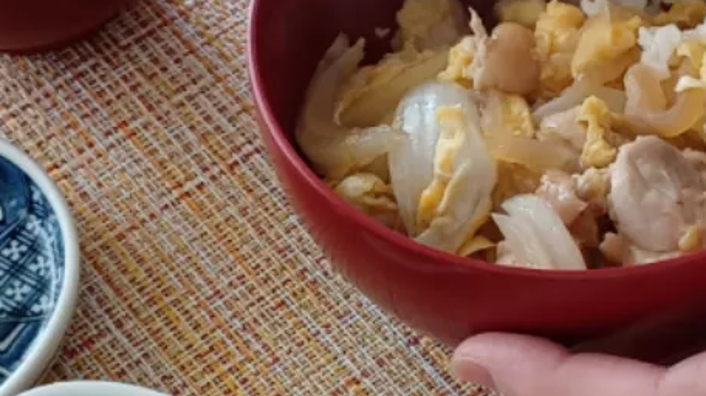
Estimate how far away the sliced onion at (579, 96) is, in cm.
35.8
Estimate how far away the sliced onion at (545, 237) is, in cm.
32.7
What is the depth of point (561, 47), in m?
0.368
